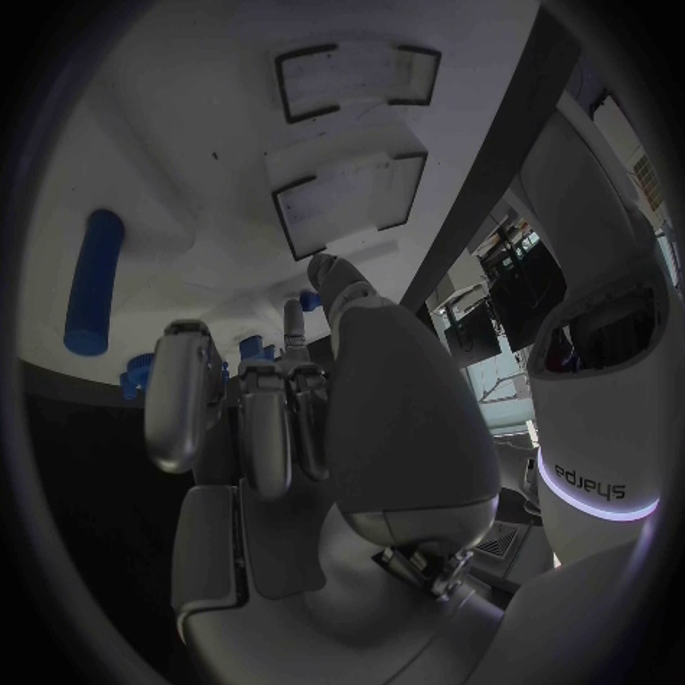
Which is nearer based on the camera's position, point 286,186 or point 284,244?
point 286,186

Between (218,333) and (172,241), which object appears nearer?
(172,241)

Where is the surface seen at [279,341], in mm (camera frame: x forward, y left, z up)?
(220, 74, 1)

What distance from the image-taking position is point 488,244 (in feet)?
2.672

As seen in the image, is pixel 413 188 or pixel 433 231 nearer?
pixel 413 188

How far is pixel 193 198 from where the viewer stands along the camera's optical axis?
0.059 m

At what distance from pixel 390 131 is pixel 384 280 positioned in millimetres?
138

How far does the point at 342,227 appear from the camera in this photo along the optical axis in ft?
0.299

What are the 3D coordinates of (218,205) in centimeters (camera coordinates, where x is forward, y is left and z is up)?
(6.9, 5.7, 5.0)

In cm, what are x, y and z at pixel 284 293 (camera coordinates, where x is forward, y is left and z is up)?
(15.3, 4.7, 3.2)

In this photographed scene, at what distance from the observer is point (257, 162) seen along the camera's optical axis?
0.202ft

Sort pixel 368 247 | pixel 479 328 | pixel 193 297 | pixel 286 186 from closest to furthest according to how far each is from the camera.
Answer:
pixel 286 186 < pixel 193 297 < pixel 368 247 < pixel 479 328

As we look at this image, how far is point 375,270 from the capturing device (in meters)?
0.169

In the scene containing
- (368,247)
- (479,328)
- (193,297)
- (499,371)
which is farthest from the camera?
(499,371)

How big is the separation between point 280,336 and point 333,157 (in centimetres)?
17.2

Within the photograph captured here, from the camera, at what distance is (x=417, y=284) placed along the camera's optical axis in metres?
0.270

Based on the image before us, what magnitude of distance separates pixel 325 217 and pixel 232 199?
4.4 cm

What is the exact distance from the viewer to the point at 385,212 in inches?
3.60

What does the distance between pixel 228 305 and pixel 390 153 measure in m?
0.133

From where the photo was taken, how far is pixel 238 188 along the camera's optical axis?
0.222 ft

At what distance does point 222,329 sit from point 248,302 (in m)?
0.036

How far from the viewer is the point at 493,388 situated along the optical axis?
2.344 m

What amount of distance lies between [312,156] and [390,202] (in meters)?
0.043
